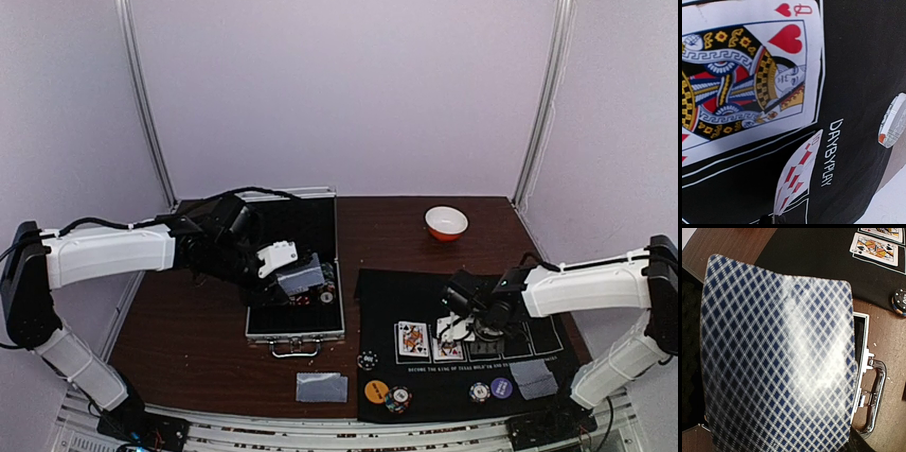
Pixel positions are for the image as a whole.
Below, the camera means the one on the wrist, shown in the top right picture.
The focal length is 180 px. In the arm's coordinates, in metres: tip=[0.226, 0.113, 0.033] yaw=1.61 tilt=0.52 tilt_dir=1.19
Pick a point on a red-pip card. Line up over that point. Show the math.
Red-pip card: at (799, 172)
Where the gripper would land: (756, 194)
Gap right in the picture ≈ 0.032 m
Gap up in the picture ≈ 0.005 m
Picture right, in the arm's axes = (cos(yaw), sin(yaw)) = (cos(1.61), sin(1.61)) = (-0.039, 0.999)
Picture up, in the arm's axes = (-sin(yaw), cos(yaw)) = (-0.999, -0.039)
Move = gap right × picture right + gap up × picture up = 0.032 × (-0.039, 0.999) + 0.005 × (-0.999, -0.039) = (-0.006, 0.032) m
New position = tip + move = (0.226, 0.113) + (-0.006, 0.032) = (0.220, 0.145) m
Distance to move = √((-0.006)² + 0.032²) = 0.033 m
Lined up already (within 0.02 m)? 0.033 ≥ 0.02, so no
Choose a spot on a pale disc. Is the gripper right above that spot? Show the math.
Pale disc: at (895, 119)
Where the gripper would land: (756, 194)
Gap right in the picture ≈ 0.139 m
Gap up in the picture ≈ 0.018 m
Picture right, in the arm's axes = (cos(yaw), sin(yaw)) = (cos(1.61), sin(1.61)) = (-0.039, 0.999)
Picture up, in the arm's axes = (-sin(yaw), cos(yaw)) = (-0.999, -0.039)
Move = gap right × picture right + gap up × picture up = 0.139 × (-0.039, 0.999) + 0.018 × (-0.999, -0.039) = (-0.023, 0.138) m
New position = tip + move = (0.226, 0.113) + (-0.023, 0.138) = (0.203, 0.251) m
Distance to move = √((-0.023)² + 0.138²) = 0.140 m
Lined up (within 0.02 m)? 0.140 ≥ 0.02, so no
